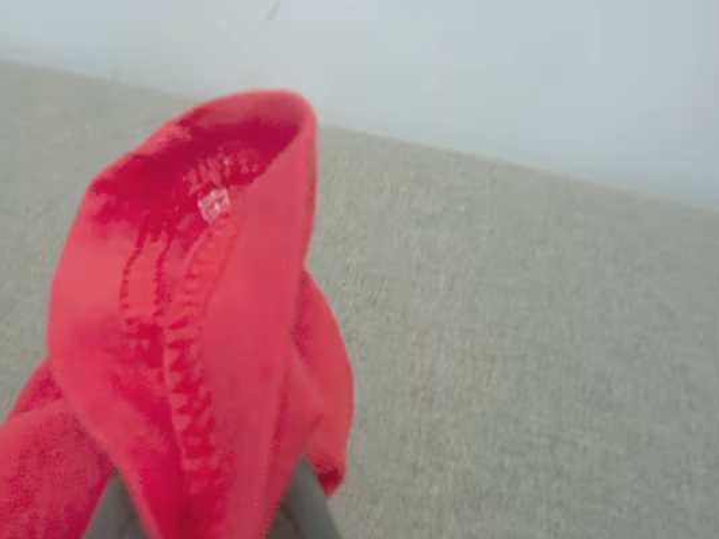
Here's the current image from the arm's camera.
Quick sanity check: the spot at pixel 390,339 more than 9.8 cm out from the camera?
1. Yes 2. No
1
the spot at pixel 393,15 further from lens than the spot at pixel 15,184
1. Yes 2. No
1
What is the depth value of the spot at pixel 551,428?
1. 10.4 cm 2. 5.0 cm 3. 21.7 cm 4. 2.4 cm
3
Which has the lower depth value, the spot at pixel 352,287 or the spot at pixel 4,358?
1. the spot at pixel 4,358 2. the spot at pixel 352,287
1
